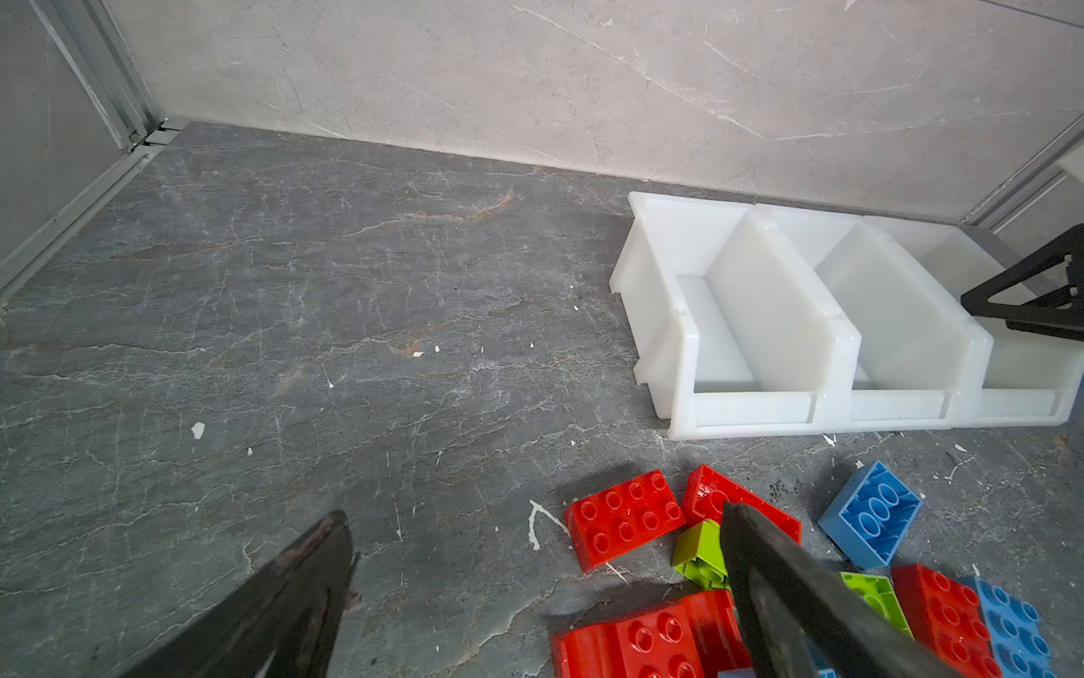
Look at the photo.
- As seen in the photo, which lies farther from the camera: the blue two-by-four studded plastic brick located at <867, 518> or the lime green lego located at <698, 554>?
A. the blue two-by-four studded plastic brick
B. the lime green lego
- A
- Need to know how long the red two-by-four brick located at <634, 512> is before moving on.
A. 6.6 cm
B. 4.2 cm
- A
- distance camera the red two-by-four brick located at <634, 512>
A. 21.9 cm
B. 35.6 cm
C. 57.8 cm
D. 93.8 cm
- A
